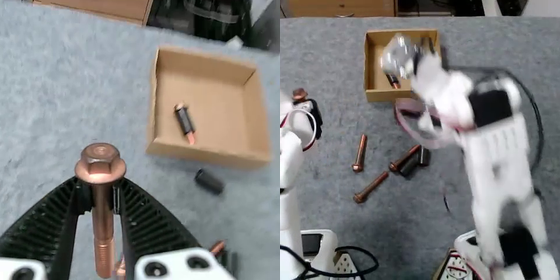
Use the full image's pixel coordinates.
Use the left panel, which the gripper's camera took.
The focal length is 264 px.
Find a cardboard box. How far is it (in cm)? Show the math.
Location: (203, 154)
Edges: (150, 98), (266, 116)
Size in pixels = √((266 − 150)² + (116 − 98)²) = 117 px
Actual size ≈ 15.1 cm
Distance = focal length × actual size ÷ size in pixels = 264 × 15.1 ÷ 117 = 34.1 cm
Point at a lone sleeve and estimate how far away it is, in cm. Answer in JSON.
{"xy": [208, 181], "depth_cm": 32.3}
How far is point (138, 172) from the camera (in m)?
0.34
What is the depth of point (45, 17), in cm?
45.9
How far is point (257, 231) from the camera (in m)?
0.31
